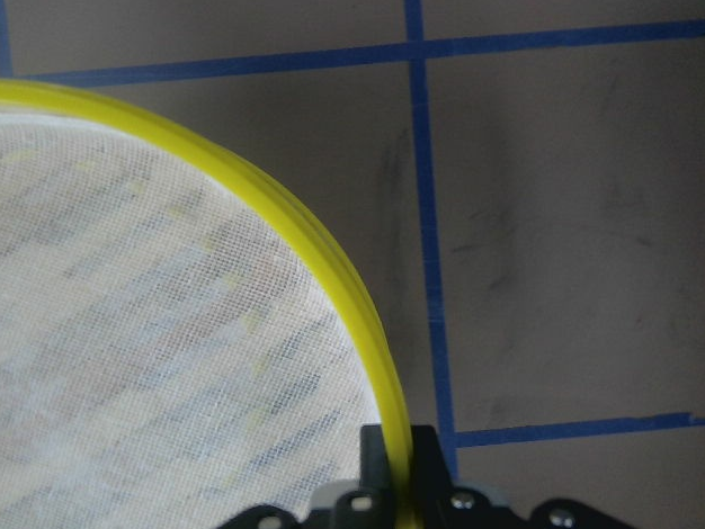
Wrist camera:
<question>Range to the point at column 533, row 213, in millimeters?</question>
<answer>315</answer>
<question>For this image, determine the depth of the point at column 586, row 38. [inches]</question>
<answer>11.9</answer>
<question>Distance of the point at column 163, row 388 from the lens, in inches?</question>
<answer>6.8</answer>
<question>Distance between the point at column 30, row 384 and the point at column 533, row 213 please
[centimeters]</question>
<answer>26.8</answer>
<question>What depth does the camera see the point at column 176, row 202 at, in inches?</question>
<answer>6.3</answer>
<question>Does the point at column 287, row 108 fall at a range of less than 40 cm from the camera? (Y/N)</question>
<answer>Y</answer>
